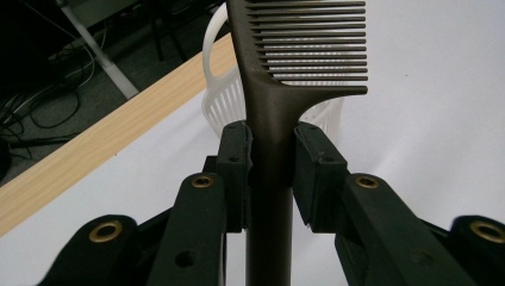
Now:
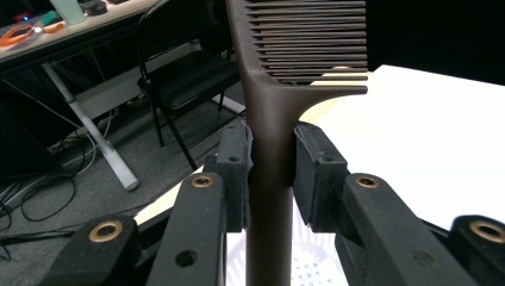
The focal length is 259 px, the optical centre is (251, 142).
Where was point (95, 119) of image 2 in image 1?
[91, 28]
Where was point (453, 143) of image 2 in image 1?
[440, 23]
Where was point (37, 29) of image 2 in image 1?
out of view
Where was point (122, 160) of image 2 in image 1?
[121, 73]
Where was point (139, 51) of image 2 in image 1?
out of view
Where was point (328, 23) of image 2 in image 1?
moved
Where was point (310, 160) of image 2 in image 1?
on the gripper
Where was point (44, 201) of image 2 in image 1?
[51, 111]
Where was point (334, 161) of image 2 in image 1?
on the gripper
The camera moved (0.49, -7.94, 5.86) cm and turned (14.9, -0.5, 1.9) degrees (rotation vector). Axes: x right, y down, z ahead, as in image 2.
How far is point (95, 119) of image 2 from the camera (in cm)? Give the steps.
Match in image 1: (91, 28)
Lens distortion: small
Without the rotation = (91, 28) rotated by (-14.9, 0.5, -1.9) degrees = (103, 107)
Shift in y = 107 − 119 = -12 px
Pixels from centre = 107 − 142 = -35 px
Depth = (focal length × move down − pixels from centre × move ahead) ÷ shift = (259 × (-7.94) − (-35) × 5.86) ÷ (-12) = (-2056.46 − (-205.1)) ÷ (-12) = -1851.36 ÷ (-12) = 154.3 cm
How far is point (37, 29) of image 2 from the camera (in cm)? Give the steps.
Match in image 1: out of view, so can't triangulate
Depth ≈ 93.6 cm
